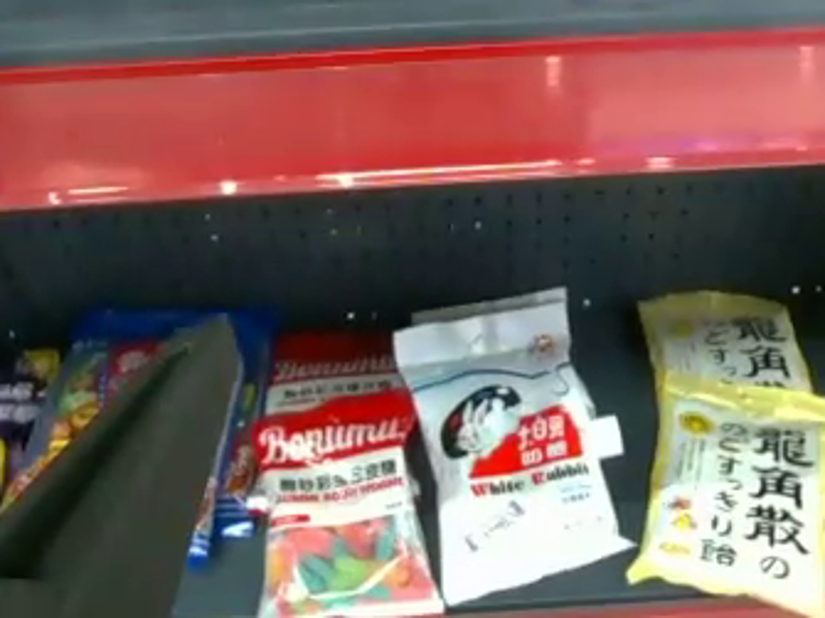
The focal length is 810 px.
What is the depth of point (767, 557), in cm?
55.9
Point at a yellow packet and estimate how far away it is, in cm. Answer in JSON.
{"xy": [742, 461], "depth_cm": 60.9}
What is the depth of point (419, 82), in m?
0.24
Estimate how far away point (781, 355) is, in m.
0.68
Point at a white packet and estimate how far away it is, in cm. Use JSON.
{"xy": [528, 523], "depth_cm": 57.7}
